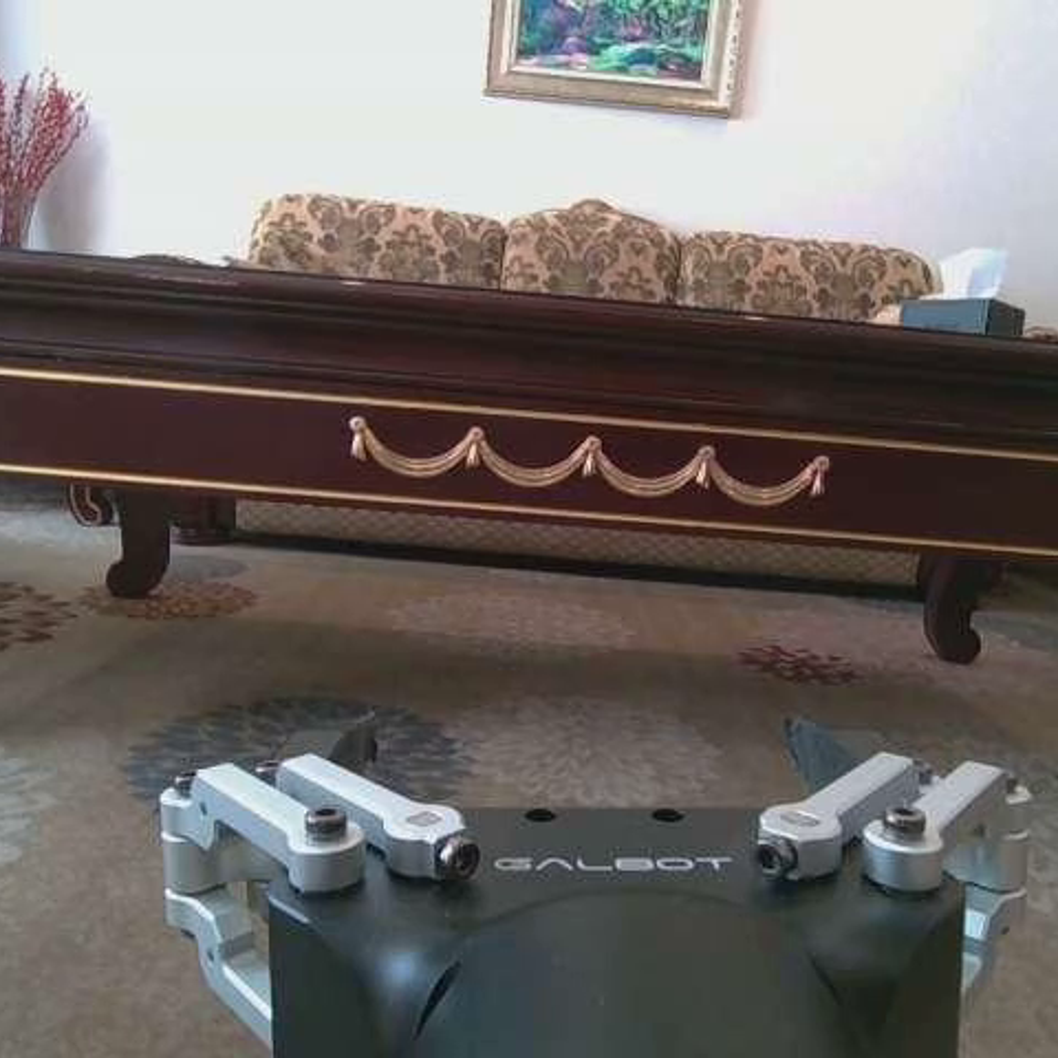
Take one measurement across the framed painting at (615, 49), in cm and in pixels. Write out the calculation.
Actual size ≈ 77.7 cm
Edge pixels: (489, 41), (736, 58)
Apparent size = sqrt((736 - 489)^2 + (58 - 41)^2) = 248 px
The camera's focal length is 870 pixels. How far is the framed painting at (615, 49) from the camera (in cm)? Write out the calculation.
Depth = focal length * actual size / apparent size = 870 * 77.7 / 248 = 272.6 cm
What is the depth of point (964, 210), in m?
2.77
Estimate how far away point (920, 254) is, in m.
2.80
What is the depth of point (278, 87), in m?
2.73
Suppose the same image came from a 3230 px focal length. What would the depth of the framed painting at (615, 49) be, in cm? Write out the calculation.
Depth = focal length * actual size / apparent size = 3230 * 77.7 / 248 = 1012.0 cm
